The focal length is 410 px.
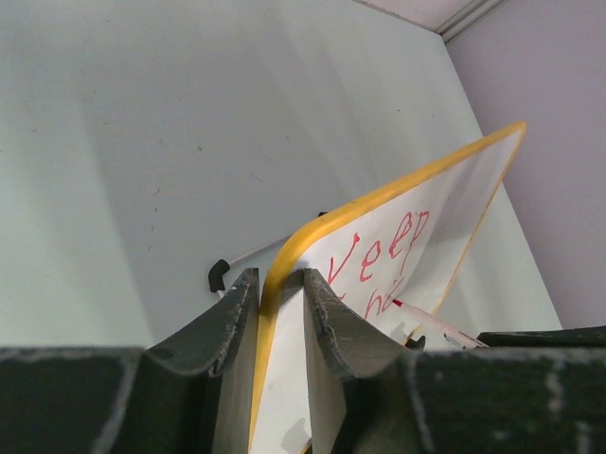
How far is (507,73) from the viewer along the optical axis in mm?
731

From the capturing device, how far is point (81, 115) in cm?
28.5

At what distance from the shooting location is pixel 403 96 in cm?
59.4

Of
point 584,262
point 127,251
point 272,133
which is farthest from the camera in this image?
point 584,262

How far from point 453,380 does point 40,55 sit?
0.344 metres

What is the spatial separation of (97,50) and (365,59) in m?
0.364

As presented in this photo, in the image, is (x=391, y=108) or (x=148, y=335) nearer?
(x=148, y=335)

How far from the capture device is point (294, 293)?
0.152 metres

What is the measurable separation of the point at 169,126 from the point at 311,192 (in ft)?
0.494

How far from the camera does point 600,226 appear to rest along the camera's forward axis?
25.92 inches

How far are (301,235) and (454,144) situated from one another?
572 mm

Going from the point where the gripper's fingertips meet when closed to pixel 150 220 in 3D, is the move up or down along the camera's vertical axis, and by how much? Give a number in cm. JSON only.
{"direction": "up", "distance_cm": 2.4}

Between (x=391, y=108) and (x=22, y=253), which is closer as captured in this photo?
(x=22, y=253)

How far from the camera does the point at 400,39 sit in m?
0.650

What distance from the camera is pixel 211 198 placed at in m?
0.332

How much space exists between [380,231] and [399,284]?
0.282ft

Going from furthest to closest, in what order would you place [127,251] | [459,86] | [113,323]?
[459,86]
[127,251]
[113,323]

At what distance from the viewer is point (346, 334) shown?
3.37 inches

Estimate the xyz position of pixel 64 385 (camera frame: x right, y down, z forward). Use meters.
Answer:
(-0.019, 0.013, 0.032)

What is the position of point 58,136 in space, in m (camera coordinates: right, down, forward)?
(-0.167, -0.062, 0.269)

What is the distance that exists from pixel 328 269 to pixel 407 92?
51.0cm

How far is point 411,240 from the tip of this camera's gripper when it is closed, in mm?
113

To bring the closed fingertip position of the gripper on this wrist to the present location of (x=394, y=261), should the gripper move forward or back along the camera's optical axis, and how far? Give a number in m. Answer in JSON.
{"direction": "forward", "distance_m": 0.082}

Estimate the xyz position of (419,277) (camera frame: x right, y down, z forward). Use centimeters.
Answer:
(8.4, 3.7, 29.7)

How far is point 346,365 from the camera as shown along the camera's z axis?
0.211 feet

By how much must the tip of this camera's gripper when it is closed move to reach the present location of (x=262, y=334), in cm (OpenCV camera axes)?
(-0.8, 2.1, 0.2)

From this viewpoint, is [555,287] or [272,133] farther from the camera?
[555,287]
